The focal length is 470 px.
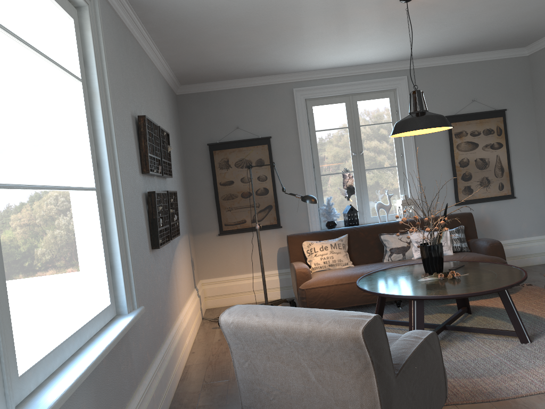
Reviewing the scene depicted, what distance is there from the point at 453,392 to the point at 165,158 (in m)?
2.80

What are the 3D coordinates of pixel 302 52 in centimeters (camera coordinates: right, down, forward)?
(31, -156, 493)

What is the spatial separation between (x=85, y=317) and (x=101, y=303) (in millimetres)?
150

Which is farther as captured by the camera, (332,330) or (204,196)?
(204,196)

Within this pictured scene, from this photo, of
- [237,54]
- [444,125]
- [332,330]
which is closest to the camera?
[332,330]

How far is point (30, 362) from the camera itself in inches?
74.3

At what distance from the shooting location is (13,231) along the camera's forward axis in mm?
19194

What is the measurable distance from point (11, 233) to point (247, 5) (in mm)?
19022

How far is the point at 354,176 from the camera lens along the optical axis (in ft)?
19.5

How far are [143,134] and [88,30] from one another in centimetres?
95

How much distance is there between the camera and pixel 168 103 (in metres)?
5.05

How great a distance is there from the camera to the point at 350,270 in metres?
4.78

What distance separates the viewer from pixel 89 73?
2505mm

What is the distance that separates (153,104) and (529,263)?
497 centimetres

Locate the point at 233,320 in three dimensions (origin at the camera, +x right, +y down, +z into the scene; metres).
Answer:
(-0.18, 0.56, 2.22)

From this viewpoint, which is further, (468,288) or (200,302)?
(200,302)

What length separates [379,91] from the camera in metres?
5.97

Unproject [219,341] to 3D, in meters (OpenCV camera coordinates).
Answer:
(-0.50, 1.31, 4.42)

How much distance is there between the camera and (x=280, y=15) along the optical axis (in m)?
3.82

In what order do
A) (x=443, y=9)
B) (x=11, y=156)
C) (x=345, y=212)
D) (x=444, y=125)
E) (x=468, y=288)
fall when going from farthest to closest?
(x=11, y=156) > (x=345, y=212) > (x=443, y=9) > (x=444, y=125) > (x=468, y=288)

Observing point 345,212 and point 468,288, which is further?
point 345,212

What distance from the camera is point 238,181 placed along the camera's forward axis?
580cm

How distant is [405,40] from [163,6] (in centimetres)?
272
